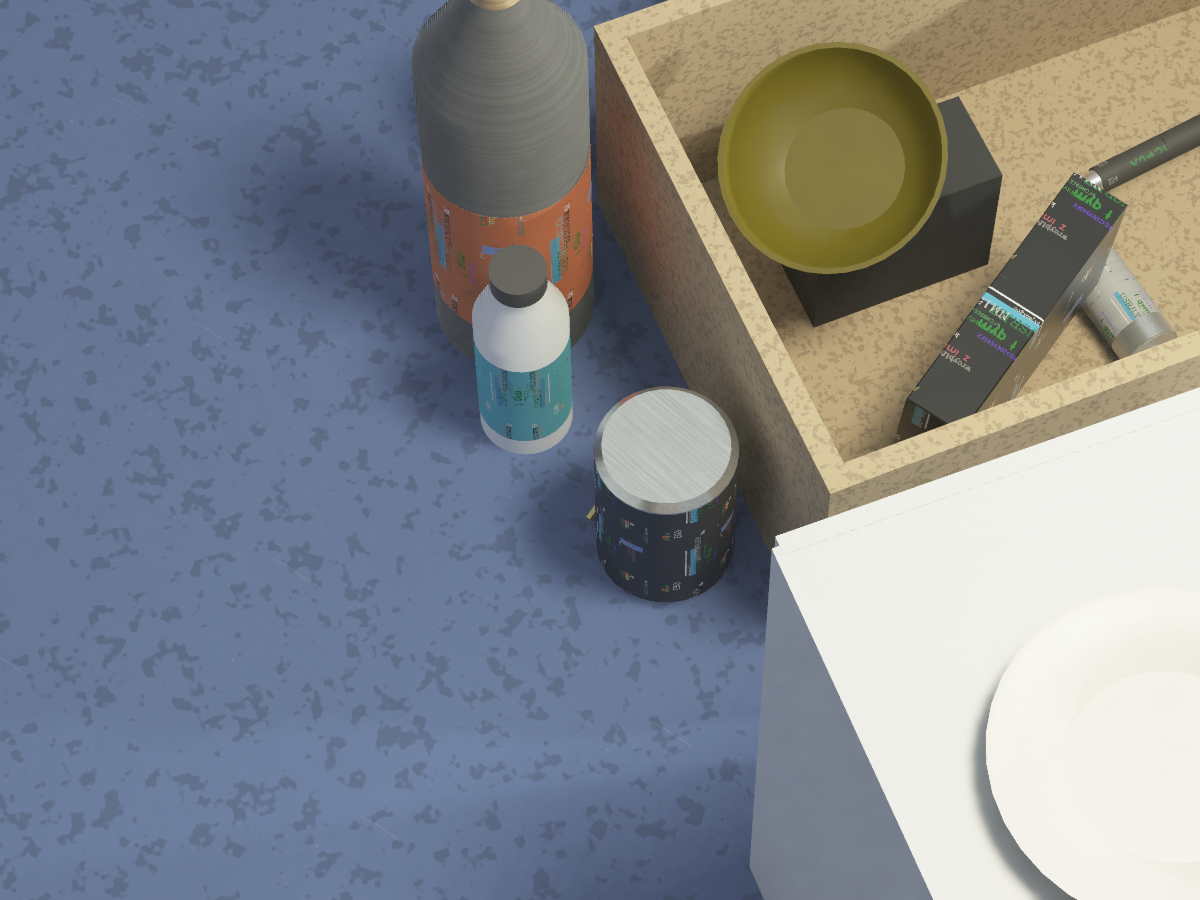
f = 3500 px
Kindly provide the distance between the box at (1019, 311) and the battery at (1126, 311). -> 12 cm
What's the distance to the can at (665, 493) from the camera position? -> 176 cm
How far off is the bottle at (522, 354) from whoever took this picture? -> 181 cm
So how far away from us is the box at (1019, 311) in this picture? -> 180 cm
Report the depth value at the battery at (1126, 311). -> 190 cm
